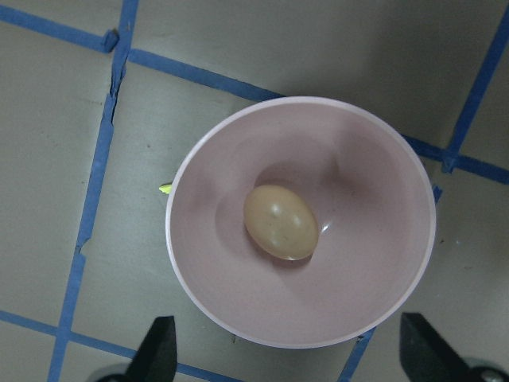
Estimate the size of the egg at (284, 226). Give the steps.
Real size: about 5.7 cm
Opposite edges: (250, 192), (311, 253)
Apparent size = sqrt((311 - 250)^2 + (253 - 192)^2) = 86 px
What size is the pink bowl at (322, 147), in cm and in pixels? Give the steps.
Real size: about 14.8 cm
Opposite edges: (166, 222), (435, 222)
Apparent size = 435 - 166 = 269 px
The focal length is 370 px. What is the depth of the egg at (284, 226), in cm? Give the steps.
Depth = focal length * real size / apparent size = 370 * 5.7 / 86 = 24.5 cm
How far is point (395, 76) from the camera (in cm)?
24.5
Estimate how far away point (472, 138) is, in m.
0.254
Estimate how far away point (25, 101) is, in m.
0.259
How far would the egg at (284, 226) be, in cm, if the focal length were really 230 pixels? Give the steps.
Depth = focal length * real size / apparent size = 230 * 5.7 / 86 = 15.2 cm
